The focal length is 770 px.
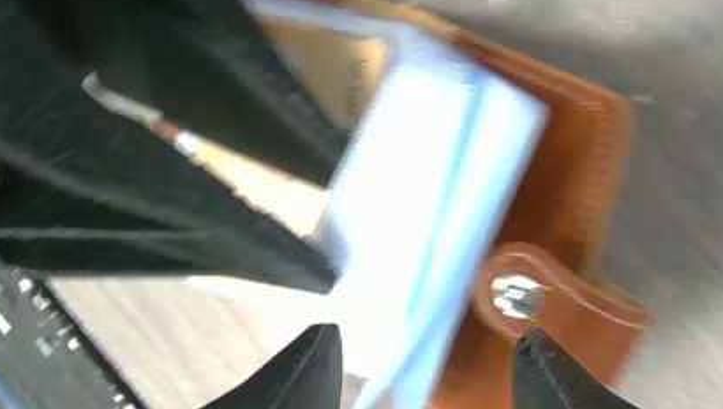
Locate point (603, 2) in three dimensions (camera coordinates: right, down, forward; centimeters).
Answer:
(5.9, -4.9, 18.3)

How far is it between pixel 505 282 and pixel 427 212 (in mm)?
25

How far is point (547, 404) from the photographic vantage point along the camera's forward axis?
0.329 feet

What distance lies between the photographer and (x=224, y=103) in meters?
0.18

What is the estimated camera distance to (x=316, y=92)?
0.22 m

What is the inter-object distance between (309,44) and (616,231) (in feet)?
0.32

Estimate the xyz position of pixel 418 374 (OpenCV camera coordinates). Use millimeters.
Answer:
(15, 43, 192)

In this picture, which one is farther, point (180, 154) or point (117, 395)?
point (117, 395)

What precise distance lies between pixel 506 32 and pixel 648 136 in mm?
45

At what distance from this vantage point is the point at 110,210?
0.17 m

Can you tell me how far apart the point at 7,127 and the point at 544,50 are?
0.12 m

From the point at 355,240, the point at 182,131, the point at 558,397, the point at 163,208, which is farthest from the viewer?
the point at 182,131

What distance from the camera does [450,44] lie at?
0.20 meters

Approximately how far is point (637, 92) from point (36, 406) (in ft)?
0.95

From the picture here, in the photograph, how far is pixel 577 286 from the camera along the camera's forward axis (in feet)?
0.51

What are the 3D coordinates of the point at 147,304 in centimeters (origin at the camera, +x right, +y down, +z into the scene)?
(-7.9, 3.8, 29.3)

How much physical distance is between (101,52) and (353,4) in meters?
0.07

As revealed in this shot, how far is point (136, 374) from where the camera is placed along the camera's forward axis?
308mm

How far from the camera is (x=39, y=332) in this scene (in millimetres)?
330

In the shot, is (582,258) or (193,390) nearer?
(582,258)

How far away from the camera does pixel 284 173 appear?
8.02 inches

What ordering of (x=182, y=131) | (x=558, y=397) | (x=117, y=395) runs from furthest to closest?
(x=117, y=395) > (x=182, y=131) > (x=558, y=397)

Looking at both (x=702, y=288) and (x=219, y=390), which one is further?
(x=219, y=390)
